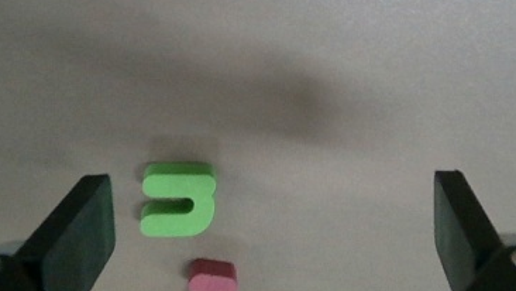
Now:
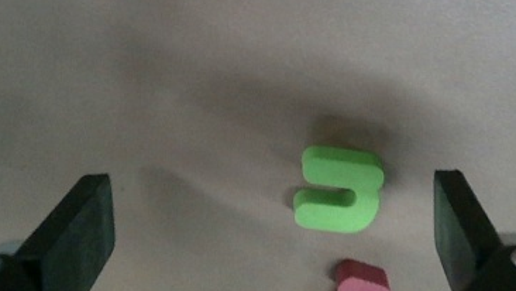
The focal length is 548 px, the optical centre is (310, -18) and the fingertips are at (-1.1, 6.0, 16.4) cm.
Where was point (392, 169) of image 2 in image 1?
[232, 173]
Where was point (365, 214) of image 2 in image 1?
[204, 217]
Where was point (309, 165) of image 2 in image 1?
[148, 182]
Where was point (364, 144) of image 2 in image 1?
[200, 156]
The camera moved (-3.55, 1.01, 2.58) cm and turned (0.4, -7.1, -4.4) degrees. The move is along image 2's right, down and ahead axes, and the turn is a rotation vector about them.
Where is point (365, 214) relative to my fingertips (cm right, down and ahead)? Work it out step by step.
Match in image 1: (204, 217)
Lens distortion: small
With the camera's turn undone = (204, 217) rotated by (-0.4, 7.1, 4.4) degrees = (255, 211)
Parallax in x = 255 − 365 = -110 px
Pixels from centre = 255 − 310 = -55 px
Depth = (focal length × move right − pixels from centre × move ahead) / parallax = (548 × (-3.55) − (-55) × 2.58) / (-110) = (-1945.4 − (-141.9)) / (-110) = -1803.5 / (-110) = 16.4 cm
Right of the camera = (x − centre x) × depth / focal length = (365 − 310) × 16.4 / 548 = 1.6 cm
Down from the camera = (y − centre y) × depth / focal length = (214 − (-18)) × 16.4 / 548 = 6.9 cm
Offset = (right, down, depth) − fingertips = (1.6, 6.9, 16.4) − (-1.1, 6.0, 16.4) = (2.7, 0.9, 0.0) cm
Is that point where the fingertips would close? maybe
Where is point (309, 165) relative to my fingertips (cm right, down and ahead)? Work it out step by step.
Match in image 1: (148, 182)
Lens distortion: small
With the camera's turn undone = (148, 182) rotated by (-0.4, 7.1, 4.4) degrees = (205, 170)
Parallax in x = 205 − 309 = -104 px
Pixels from centre = 205 − 310 = -105 px
Depth = (focal length × move right − pixels from centre × move ahead) / parallax = (548 × (-3.55) − (-105) × 2.58) / (-104) = (-1945.4 − (-270.9)) / (-104) = -1674.5 / (-104) = 16.1 cm
Right of the camera = (x − centre x) × depth / focal length = (309 − 310) × 16.1 / 548 = 0.0 cm
Down from the camera = (y − centre y) × depth / focal length = (165 − (-18)) × 16.1 / 548 = 5.4 cm
Offset = (right, down, depth) − fingertips = (0.0, 5.4, 16.1) − (-1.1, 6.0, 16.4) = (1.1, -0.6, -0.3) cm
Is that point where the fingertips would close? yes
